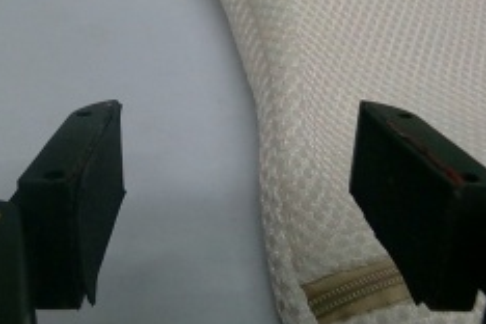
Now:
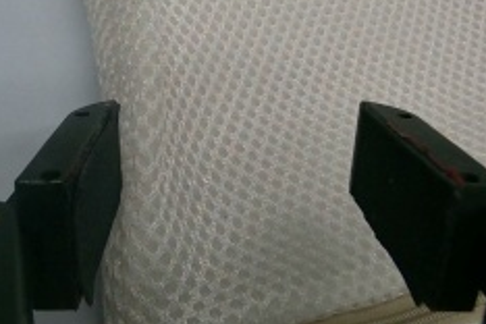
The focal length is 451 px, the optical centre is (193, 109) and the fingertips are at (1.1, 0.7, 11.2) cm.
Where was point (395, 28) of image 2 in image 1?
[479, 55]
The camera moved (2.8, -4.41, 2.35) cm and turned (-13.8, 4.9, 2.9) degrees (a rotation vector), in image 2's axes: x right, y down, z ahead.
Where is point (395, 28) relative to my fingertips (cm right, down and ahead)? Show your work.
Same point in image 1: (479, 55)
Lens distortion: small
Without the rotation = (479, 55) rotated by (13.8, -4.9, -2.9) degrees = (437, -69)
Shift in y = -69 - 28 = -97 px
Pixels from centre = -69 - 109 = -178 px
Depth = (focal length * move down - pixels from centre * move ahead) / shift = (451 * (-4.41) - (-178) * 2.35) / (-97) = (-1988.91 - (-418.3)) / (-97) = -1570.61 / (-97) = 16.2 cm
Right of the camera = (x - centre x) * depth / focal length = (395 - 193) * 16.2 / 451 = 7.3 cm
Down from the camera = (y - centre y) * depth / focal length = (28 - 109) * 16.2 / 451 = -2.9 cm
Offset = (right, down, depth) - fingertips = (7.3, -2.9, 16.2) - (1.1, 0.7, 11.2) = (6.2, -3.6, 5.0) cm
Between the fingers? no
